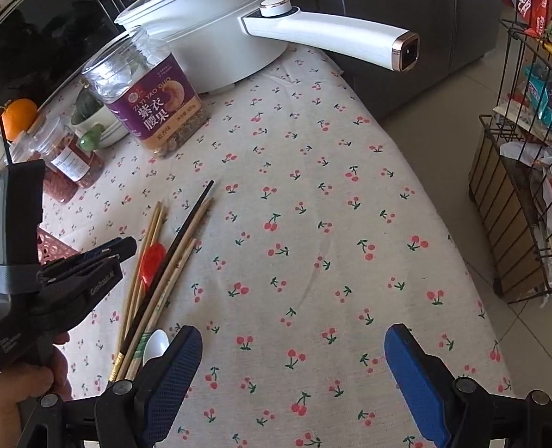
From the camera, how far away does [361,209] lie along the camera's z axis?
0.235 metres

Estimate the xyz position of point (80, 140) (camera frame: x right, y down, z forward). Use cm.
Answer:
(-28.7, -13.1, 33.5)

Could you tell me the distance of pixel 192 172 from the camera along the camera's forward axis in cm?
32.1

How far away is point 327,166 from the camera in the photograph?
0.268 metres

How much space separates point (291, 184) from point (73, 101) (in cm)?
57.9

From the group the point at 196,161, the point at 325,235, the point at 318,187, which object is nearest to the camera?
the point at 325,235

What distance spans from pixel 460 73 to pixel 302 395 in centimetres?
100.4

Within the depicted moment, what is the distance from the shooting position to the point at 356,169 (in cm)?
25.7

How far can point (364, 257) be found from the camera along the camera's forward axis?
0.697ft

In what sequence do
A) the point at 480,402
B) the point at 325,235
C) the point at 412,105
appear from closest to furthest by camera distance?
the point at 480,402 < the point at 325,235 < the point at 412,105

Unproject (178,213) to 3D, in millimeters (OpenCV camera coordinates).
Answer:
(-105, -13, 298)

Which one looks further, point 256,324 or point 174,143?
point 174,143

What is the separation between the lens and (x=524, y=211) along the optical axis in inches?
10.94

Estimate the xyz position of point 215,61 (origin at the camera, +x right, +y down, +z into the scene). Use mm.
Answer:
(-82, -217, 328)

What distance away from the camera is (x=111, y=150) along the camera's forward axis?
41.4 cm

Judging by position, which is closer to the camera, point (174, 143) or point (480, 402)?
point (480, 402)

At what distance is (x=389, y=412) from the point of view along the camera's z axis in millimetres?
150

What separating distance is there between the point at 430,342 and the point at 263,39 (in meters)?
0.392

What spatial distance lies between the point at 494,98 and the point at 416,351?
0.941 metres

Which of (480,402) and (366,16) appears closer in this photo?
(480,402)

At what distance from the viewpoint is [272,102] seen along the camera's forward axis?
34.1cm

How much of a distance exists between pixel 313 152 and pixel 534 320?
0.536 metres

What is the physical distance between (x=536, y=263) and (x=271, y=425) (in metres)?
0.369
